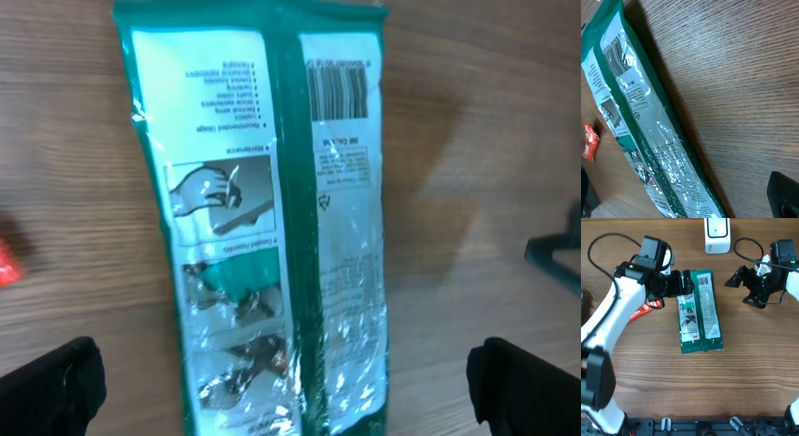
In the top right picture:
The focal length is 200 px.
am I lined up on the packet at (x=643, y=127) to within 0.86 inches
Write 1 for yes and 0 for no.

0

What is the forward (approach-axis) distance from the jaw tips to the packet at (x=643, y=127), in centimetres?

10.9 centimetres

